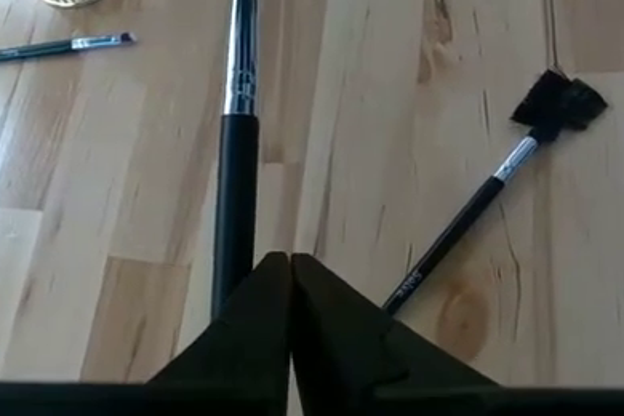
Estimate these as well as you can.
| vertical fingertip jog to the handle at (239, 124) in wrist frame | up 32 millimeters |
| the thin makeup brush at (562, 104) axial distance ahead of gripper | 99 millimeters |
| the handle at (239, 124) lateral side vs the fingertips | left |
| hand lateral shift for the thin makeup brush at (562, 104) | right 109 millimeters |
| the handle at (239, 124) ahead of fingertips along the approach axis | 6 millimeters |
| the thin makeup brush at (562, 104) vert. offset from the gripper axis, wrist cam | up 19 millimeters |
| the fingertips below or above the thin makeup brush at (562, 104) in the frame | below |
